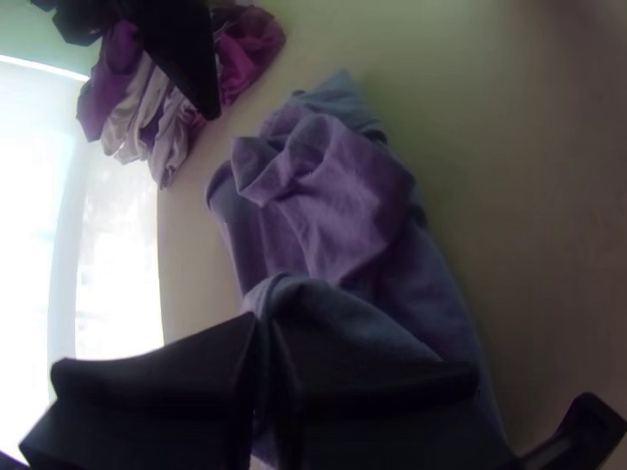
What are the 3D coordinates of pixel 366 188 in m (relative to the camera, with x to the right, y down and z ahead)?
(0.032, -0.028, 0.177)

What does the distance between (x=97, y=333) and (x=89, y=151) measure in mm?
444

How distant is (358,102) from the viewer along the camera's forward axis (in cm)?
20.6

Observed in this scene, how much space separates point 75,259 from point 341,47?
23.33 inches

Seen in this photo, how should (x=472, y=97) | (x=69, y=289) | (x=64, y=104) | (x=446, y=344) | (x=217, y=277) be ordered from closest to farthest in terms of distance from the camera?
(x=446, y=344) < (x=472, y=97) < (x=217, y=277) < (x=69, y=289) < (x=64, y=104)

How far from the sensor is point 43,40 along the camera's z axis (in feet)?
1.660

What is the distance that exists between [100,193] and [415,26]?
2.240 feet

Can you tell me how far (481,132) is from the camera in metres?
0.160

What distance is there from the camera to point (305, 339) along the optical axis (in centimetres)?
7.2

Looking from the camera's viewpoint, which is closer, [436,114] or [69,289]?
[436,114]

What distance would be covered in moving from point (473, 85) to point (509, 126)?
0.039 meters

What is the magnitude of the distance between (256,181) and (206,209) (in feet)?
0.537

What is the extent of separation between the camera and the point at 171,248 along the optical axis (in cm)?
41.9

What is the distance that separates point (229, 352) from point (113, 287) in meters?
0.592

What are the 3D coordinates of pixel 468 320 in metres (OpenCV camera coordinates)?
(0.085, 0.044, 0.141)

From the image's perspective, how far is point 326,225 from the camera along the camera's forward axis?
183 millimetres

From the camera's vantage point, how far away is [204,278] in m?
0.338

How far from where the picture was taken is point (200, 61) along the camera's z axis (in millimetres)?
163

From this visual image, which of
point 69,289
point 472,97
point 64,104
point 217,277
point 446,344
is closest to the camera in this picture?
point 446,344

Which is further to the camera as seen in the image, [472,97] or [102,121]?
[102,121]

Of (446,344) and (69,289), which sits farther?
(69,289)

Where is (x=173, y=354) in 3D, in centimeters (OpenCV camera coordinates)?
(-2.8, 2.5, 5.4)

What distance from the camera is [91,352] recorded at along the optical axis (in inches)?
16.42
